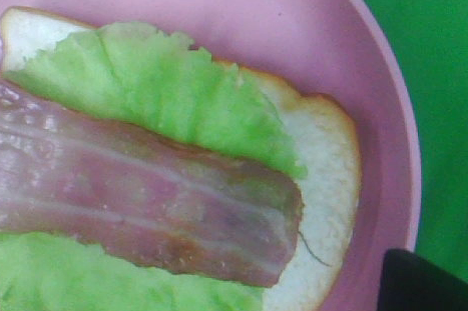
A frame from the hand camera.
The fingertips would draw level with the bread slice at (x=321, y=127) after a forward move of 6.6 cm.
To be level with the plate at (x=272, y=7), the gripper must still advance 8.5 cm.
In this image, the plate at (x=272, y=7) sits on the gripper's right.
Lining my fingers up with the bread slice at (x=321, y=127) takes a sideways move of 5.1 cm to the right.
